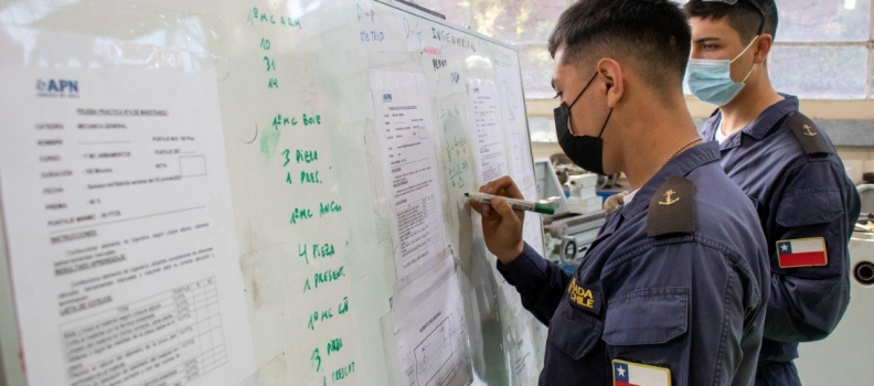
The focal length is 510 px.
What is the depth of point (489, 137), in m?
1.523
